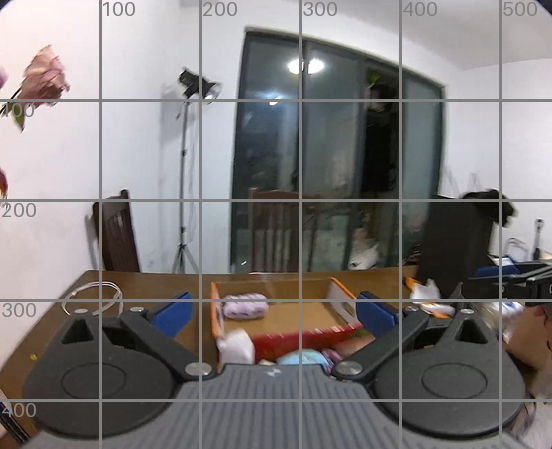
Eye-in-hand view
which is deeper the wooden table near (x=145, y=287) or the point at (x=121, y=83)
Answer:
the point at (x=121, y=83)
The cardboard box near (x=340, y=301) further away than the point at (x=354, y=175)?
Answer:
nope
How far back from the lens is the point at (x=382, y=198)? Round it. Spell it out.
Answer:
nine feet
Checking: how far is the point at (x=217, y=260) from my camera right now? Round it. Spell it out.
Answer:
seven feet
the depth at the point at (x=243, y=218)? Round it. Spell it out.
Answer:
seven feet
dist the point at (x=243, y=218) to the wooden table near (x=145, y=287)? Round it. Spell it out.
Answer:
five feet
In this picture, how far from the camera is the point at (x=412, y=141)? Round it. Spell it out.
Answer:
eight feet
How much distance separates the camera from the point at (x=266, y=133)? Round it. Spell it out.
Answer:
seven feet
